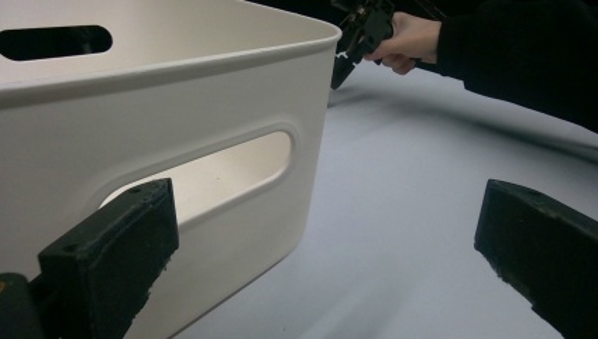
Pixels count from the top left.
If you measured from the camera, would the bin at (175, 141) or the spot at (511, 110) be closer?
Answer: The bin at (175, 141)
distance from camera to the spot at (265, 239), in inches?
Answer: 7.3in
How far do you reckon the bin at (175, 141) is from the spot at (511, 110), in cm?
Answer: 52.8cm
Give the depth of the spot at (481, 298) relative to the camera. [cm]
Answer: 20.3cm
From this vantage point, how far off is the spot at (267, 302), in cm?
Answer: 18.9cm
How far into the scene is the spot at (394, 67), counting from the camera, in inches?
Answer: 17.3in
